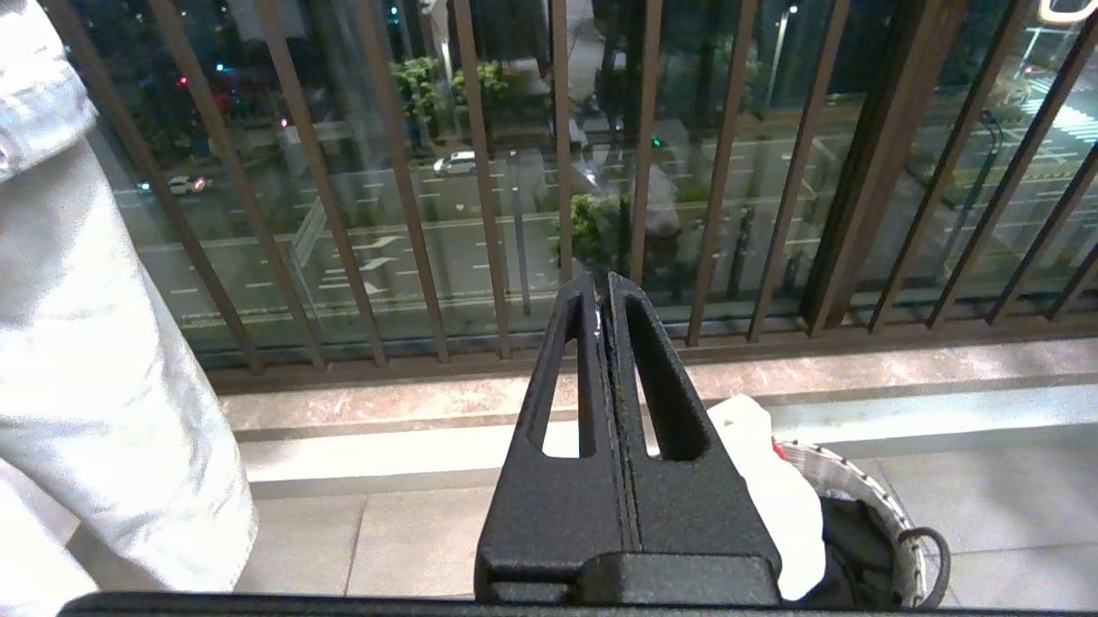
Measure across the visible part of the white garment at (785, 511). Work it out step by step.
True size ≈ 29.2 cm
Edge pixels: (739, 395), (815, 585)
Size in pixels = √((815 - 739)² + (585 - 395)²) = 205 px
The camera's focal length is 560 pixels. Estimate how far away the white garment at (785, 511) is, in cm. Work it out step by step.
Distance from the camera = focal length × true size / size in pixels = 560 × 29.2 / 205 = 79.8 cm
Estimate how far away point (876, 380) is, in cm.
113.2
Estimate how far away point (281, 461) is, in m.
1.241
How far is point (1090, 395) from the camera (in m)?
1.212
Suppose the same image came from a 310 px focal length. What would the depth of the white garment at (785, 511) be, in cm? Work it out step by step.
Distance from the camera = focal length × true size / size in pixels = 310 × 29.2 / 205 = 44.2 cm
